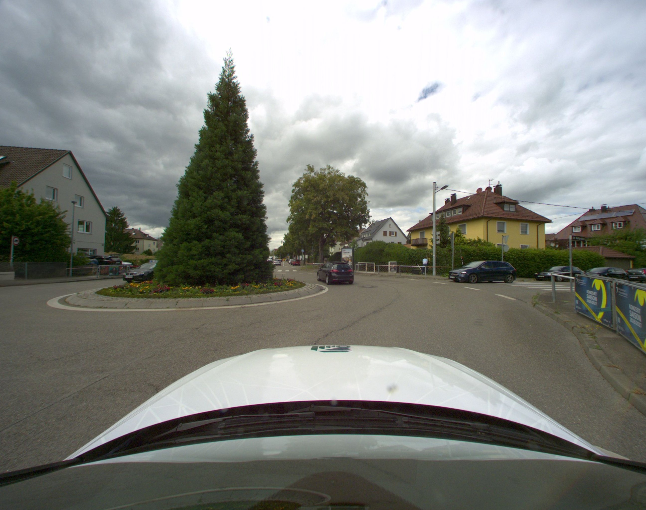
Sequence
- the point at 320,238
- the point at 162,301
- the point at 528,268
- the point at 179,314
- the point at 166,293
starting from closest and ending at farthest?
1. the point at 179,314
2. the point at 162,301
3. the point at 166,293
4. the point at 528,268
5. the point at 320,238

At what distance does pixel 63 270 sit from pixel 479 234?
4172 cm

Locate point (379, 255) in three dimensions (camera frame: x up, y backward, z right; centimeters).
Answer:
(-20, -2583, 560)

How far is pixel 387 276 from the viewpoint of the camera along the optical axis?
21060 mm

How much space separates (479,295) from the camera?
33.9 ft

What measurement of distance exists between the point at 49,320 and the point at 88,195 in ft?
103

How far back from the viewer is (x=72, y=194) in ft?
85.7

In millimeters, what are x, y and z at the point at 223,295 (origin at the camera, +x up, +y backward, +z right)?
(-1529, -8888, -3827)

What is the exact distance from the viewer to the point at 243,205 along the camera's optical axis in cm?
1195

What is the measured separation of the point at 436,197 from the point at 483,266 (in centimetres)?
890

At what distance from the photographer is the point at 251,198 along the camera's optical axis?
1247 cm

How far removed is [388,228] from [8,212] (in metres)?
60.1

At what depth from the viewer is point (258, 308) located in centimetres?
747

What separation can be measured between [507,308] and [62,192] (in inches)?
1497

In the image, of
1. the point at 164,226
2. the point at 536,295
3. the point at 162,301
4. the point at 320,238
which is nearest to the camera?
the point at 162,301

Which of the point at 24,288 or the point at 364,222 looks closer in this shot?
the point at 24,288

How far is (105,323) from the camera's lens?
19.0 feet

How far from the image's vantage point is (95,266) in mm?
21090

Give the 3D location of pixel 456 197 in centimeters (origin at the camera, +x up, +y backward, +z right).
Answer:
(893, -3927, 2090)

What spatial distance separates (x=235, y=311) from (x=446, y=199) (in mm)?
43914

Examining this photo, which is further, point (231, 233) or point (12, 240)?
point (12, 240)

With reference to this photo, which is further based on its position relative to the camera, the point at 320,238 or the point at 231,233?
the point at 320,238

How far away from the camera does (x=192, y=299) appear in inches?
322
